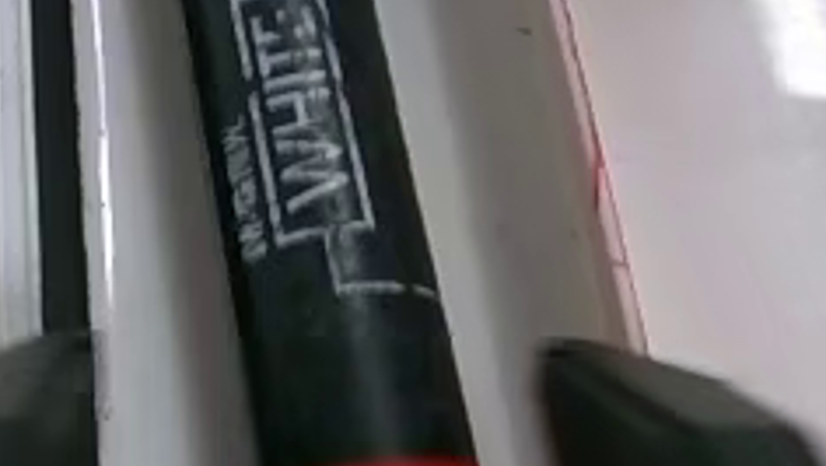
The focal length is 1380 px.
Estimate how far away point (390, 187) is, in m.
0.104
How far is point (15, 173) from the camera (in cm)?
12.3
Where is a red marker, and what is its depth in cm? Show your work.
Location: (341, 320)
Opposite edges: (232, 298), (431, 259)
Size in the image = √((431 − 232)² + (298 − 259)²) = 203 px
Actual size ≈ 1.5 cm
Distance = focal length × actual size / size in the image = 1380 × 1.5 / 203 = 10.2 cm
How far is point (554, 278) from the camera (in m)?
0.113
